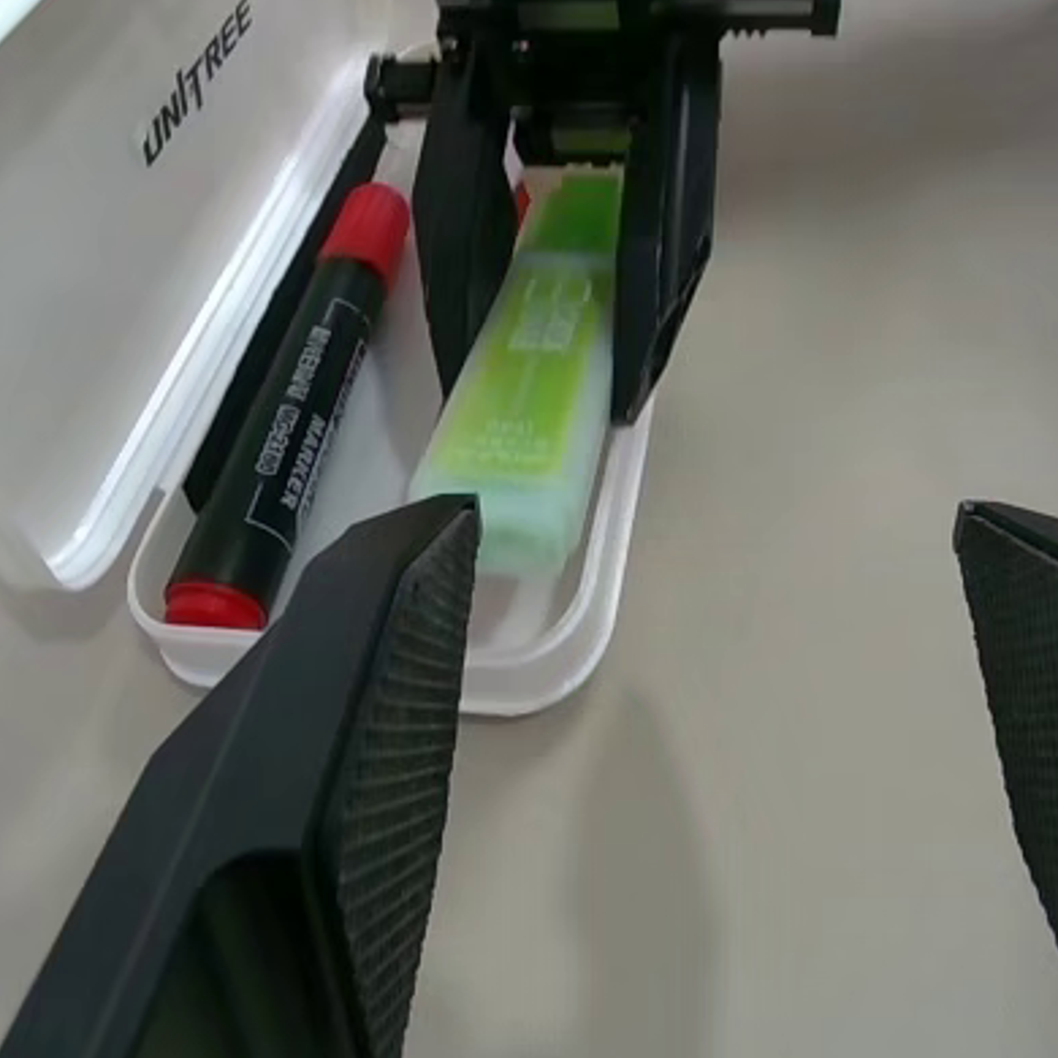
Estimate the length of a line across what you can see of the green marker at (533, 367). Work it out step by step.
Real span: about 2.4 cm
Endpoints: (473, 352), (612, 387)
Span in the image = sqrt((612 - 473)^2 + (387 - 352)^2) = 143 px
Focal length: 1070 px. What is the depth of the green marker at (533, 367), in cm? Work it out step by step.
Distance from the camera = focal length * real span / span in the image = 1070 * 2.4 / 143 = 18.0 cm
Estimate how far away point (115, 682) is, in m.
0.191
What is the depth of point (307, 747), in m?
0.064
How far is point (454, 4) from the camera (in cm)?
19.4
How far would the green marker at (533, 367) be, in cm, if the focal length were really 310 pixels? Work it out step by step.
Distance from the camera = focal length * real span / span in the image = 310 * 2.4 / 143 = 5.2 cm
